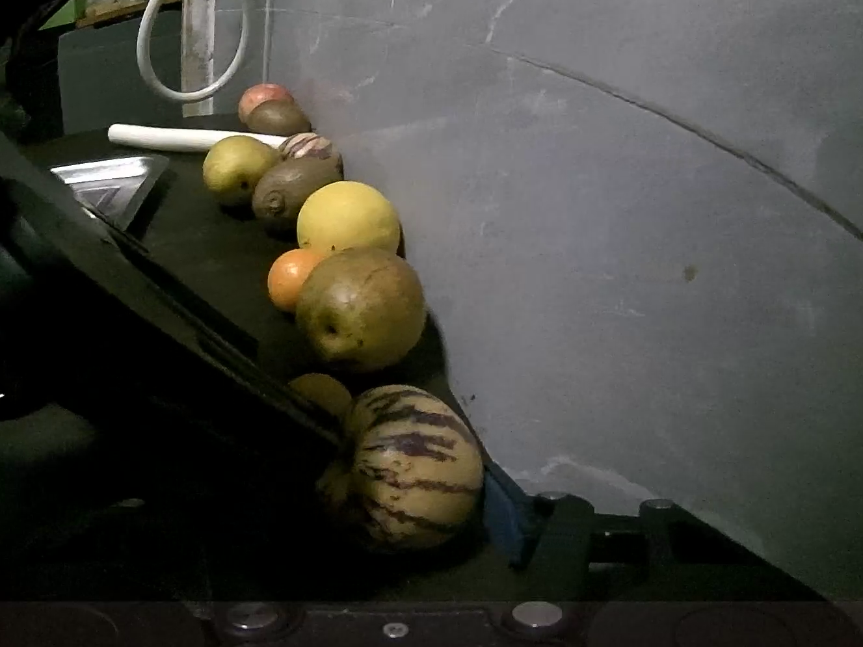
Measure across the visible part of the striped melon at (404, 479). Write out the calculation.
True size ~ 4.3 cm
Edge pixels: (377, 549), (437, 397)
Apparent size = sqrt((437 - 377)**2 + (549 - 397)**2) = 163 px
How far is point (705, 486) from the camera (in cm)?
10.2
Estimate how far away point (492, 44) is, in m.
0.151
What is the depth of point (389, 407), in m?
0.127
